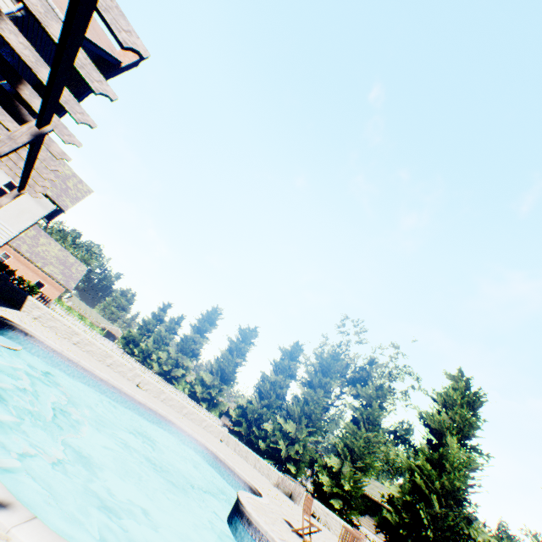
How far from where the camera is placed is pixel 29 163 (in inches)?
181

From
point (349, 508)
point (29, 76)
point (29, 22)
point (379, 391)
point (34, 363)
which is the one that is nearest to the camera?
point (29, 22)

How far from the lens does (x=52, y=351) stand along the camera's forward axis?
38.0 feet

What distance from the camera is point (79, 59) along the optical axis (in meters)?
2.43

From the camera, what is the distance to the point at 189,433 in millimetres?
15648

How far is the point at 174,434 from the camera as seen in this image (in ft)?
50.4

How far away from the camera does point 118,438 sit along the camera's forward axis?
13516 mm

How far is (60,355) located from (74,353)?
179 centimetres

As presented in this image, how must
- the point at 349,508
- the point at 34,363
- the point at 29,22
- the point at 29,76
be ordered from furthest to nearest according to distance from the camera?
the point at 349,508 > the point at 34,363 > the point at 29,76 > the point at 29,22

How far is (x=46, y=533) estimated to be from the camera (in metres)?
2.26

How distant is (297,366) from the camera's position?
2909cm

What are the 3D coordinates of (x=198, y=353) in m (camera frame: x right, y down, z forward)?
(-10.53, 12.01, 39.41)

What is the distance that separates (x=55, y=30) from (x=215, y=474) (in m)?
17.2

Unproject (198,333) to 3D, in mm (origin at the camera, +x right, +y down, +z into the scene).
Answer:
(-10662, 9166, 39906)

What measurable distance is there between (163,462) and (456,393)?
1975 centimetres

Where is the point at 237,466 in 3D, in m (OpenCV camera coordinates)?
(-1.88, 10.95, 15.20)

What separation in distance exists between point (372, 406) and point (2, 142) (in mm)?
25688

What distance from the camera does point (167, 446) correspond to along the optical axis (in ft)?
49.5

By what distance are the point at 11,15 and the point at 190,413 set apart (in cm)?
2334

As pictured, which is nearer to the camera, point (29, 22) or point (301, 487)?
point (29, 22)

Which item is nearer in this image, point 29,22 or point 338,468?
point 29,22

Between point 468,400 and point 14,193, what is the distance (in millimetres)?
27158

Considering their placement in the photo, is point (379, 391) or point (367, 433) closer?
point (367, 433)
